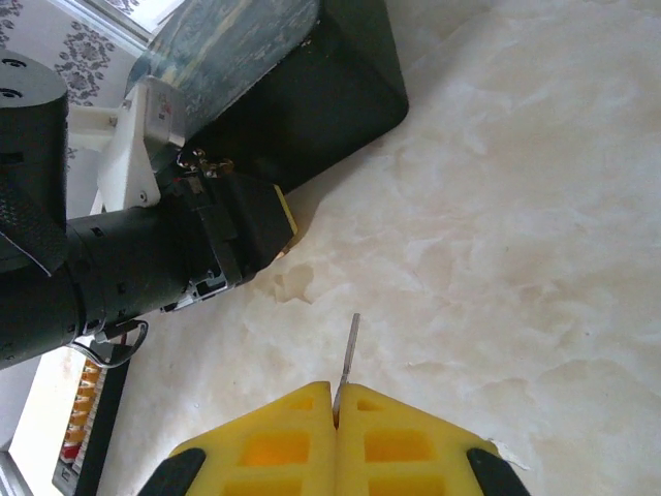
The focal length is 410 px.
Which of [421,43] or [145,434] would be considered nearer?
[421,43]

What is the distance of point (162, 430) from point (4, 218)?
26.3 cm

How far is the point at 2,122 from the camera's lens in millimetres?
112

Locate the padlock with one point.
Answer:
[210,164]

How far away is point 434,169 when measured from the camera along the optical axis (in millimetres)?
229

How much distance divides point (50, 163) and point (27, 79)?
2.8 cm

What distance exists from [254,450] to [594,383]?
0.459 ft

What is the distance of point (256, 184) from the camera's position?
24.7 centimetres

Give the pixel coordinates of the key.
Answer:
(351,346)

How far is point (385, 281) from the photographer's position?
9.04 inches

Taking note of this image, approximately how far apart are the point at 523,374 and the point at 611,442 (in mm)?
36

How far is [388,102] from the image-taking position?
241mm

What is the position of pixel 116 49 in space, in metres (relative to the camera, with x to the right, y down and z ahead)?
(-0.393, -0.372, 0.736)

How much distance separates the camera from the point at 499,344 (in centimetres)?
17.9

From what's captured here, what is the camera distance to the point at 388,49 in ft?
0.87

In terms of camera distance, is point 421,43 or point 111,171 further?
point 421,43

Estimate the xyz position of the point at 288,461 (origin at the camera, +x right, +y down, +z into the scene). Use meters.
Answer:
(-0.008, 0.038, 0.073)

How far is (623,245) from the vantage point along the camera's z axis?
0.521ft

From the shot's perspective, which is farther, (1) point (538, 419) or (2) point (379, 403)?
(1) point (538, 419)

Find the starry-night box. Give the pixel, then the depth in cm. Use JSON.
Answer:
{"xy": [271, 62], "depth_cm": 21.0}
